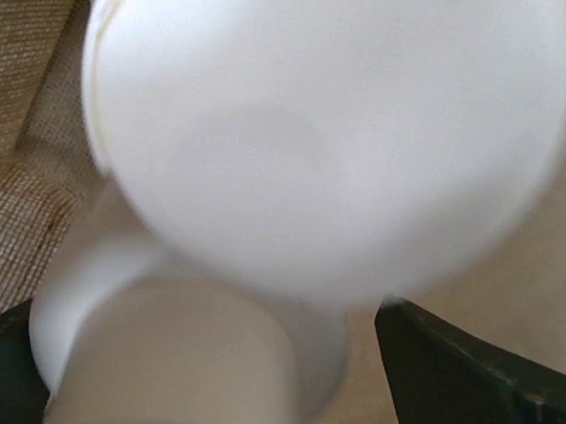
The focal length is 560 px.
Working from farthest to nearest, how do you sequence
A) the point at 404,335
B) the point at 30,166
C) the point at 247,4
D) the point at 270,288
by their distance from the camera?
1. the point at 30,166
2. the point at 404,335
3. the point at 270,288
4. the point at 247,4

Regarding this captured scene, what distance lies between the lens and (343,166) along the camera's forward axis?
0.288ft

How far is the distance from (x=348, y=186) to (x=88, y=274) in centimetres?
5.4

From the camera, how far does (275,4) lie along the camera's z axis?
78mm

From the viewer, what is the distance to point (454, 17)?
80 millimetres

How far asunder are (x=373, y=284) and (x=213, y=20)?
0.050 meters

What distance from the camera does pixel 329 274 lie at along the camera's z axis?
96 millimetres

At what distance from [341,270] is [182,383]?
0.033 m

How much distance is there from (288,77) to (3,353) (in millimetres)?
79

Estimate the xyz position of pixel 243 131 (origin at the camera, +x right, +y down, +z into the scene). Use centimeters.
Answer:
(-0.6, -1.2, 8.5)

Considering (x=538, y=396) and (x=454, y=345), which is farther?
(x=454, y=345)

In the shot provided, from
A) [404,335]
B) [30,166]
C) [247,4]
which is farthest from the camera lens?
[30,166]

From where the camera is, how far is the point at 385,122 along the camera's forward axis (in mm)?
86

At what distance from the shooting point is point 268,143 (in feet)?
0.281

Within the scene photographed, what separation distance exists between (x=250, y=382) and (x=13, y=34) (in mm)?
136

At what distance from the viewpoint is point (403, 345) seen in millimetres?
133

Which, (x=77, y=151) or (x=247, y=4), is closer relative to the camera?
(x=247, y=4)

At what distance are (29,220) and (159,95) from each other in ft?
0.446

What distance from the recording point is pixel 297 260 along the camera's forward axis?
9.5 cm

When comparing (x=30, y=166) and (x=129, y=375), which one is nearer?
(x=129, y=375)

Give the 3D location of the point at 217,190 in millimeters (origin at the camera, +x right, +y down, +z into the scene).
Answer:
(-10, -3, 89)

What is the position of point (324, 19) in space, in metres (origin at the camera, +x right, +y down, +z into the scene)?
(0.005, -0.026, 0.079)

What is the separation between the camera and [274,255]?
0.309 feet
